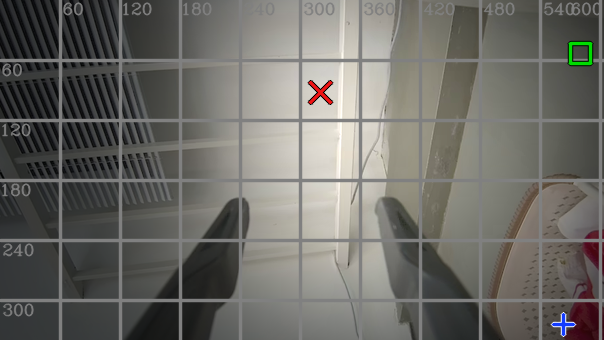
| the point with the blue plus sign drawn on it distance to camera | 0.451 m |
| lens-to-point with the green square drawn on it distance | 0.446 m |
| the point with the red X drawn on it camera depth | 1.047 m |
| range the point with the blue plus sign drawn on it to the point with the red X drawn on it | 0.824 m |
